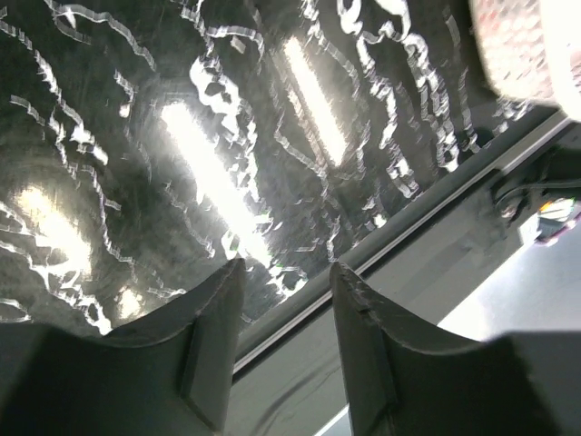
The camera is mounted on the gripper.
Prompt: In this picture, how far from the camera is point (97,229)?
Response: Maybe 9.4 in.

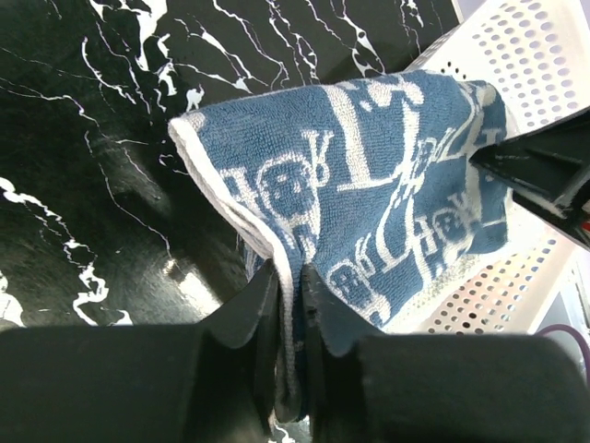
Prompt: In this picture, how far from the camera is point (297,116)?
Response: Maybe 5.9 in.

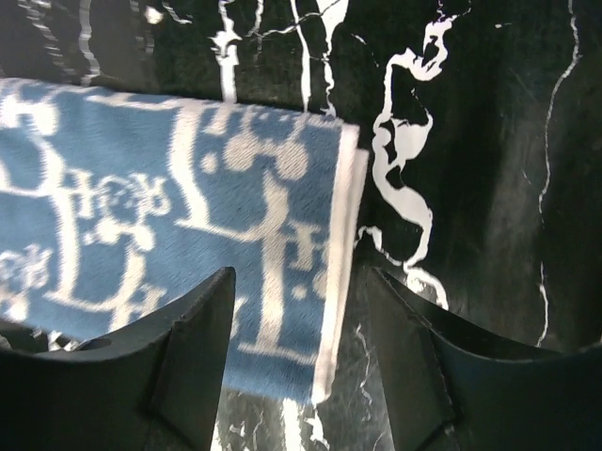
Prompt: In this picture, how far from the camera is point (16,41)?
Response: Maybe 7.2 in.

